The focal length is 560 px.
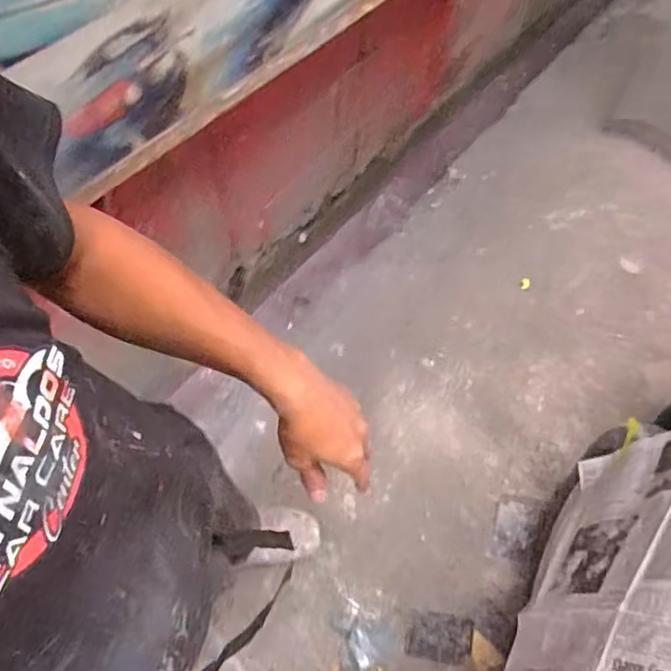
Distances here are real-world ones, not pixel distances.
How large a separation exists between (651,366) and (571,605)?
0.971m

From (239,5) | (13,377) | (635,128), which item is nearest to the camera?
(13,377)

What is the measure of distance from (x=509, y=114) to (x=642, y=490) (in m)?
1.569

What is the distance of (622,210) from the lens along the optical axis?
68.42 inches

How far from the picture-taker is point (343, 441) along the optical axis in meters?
0.502

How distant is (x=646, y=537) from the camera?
0.717 m

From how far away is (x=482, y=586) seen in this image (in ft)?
4.125

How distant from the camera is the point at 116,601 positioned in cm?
27.0

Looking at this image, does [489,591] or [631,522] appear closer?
[631,522]

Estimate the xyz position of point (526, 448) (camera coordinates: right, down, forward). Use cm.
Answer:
(47.1, 27.3, 138.3)

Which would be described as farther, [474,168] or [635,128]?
[635,128]

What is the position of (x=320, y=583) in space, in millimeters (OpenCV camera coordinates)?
(-32, 538, 1271)

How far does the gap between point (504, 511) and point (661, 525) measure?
25.98 inches

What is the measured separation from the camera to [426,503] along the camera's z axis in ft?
4.397

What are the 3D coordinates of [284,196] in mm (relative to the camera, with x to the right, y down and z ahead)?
(-149, -413, 1630)

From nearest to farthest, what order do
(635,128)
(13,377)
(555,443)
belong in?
1. (13,377)
2. (555,443)
3. (635,128)

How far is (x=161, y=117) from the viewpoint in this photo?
0.791 meters

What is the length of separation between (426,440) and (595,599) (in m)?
0.707

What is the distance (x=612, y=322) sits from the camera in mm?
1548

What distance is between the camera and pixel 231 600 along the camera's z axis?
1.220 metres

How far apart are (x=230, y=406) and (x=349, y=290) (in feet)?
1.585

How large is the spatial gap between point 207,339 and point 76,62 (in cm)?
42.5

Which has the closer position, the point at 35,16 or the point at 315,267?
the point at 35,16
